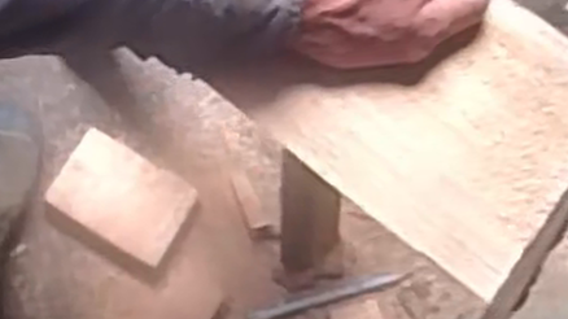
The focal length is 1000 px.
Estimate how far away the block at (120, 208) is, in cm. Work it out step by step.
Opposite edges: (62, 166), (180, 234)
Physical size ≈ 12.3 cm
Size in the image = sqrt((180 - 62)^2 + (234 - 166)^2) = 136 px
Distance from the camera = focal length * physical size / size in the image = 1000 * 12.3 / 136 = 90.4 cm
